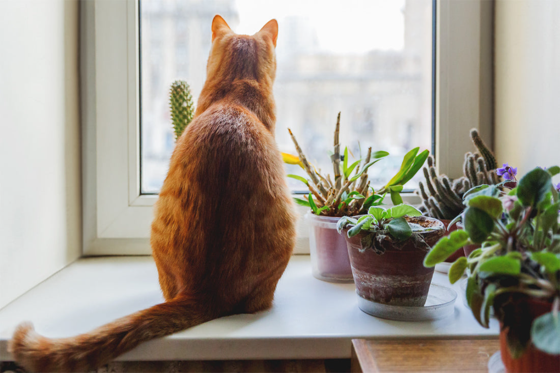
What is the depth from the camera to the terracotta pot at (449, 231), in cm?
81.2
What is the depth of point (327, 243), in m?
0.797
